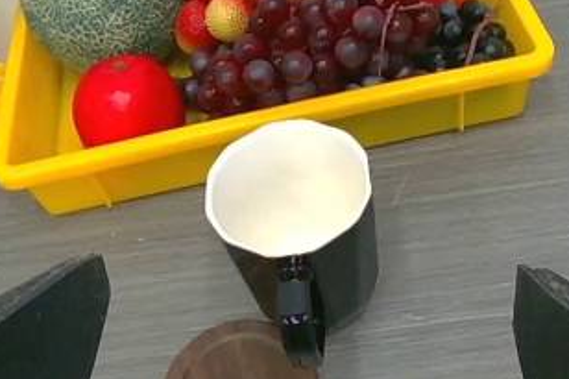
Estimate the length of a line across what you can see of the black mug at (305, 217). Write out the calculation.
Actual span ≈ 11.8 cm
Edge pixels: (255, 130), (361, 314)
Apparent span = √((361 - 255)² + (314 - 130)²) = 212 px
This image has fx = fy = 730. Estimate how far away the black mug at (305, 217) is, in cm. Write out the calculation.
Distance from the camera = focal length × actual span / apparent span = 730 × 11.8 / 212 = 40.6 cm
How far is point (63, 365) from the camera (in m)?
0.13
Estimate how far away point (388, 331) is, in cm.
42.2
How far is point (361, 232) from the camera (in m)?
0.35
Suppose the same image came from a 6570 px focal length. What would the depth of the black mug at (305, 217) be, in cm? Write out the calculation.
Distance from the camera = focal length × actual span / apparent span = 6570 × 11.8 / 212 = 365.7 cm
